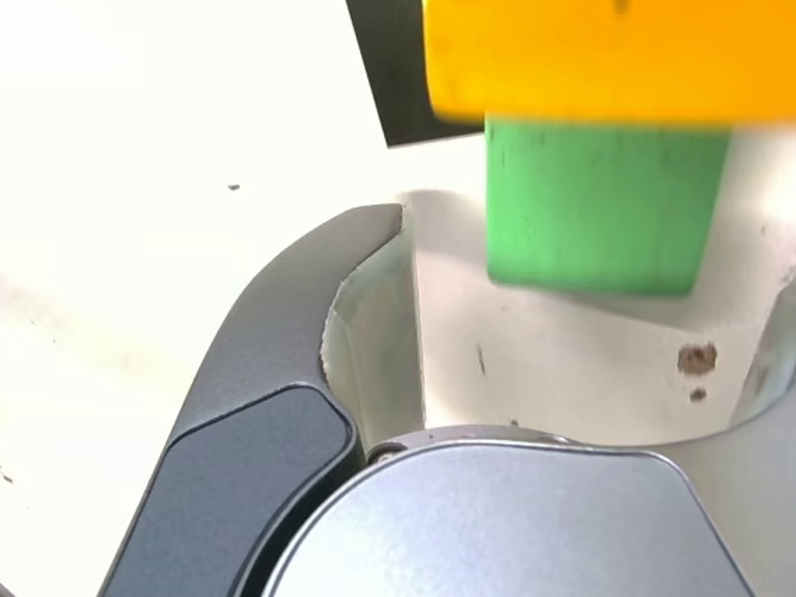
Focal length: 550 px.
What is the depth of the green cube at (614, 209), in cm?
9.9
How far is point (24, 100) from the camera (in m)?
0.170
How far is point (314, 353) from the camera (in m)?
0.079
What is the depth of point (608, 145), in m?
0.096
